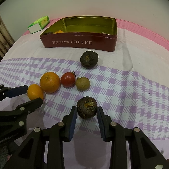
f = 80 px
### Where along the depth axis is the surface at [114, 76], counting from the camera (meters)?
The surface at [114, 76] sits about 0.160 meters away.

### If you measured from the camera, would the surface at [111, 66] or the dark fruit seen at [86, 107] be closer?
Should be the dark fruit seen at [86, 107].

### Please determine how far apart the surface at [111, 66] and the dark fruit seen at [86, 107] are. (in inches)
Somewhere around 4.3 inches.

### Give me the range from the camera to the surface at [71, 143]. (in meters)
Roughly 0.111 meters from the viewpoint.

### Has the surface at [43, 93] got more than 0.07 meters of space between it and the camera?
Yes.

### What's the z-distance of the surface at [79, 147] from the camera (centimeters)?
10.7 centimeters.

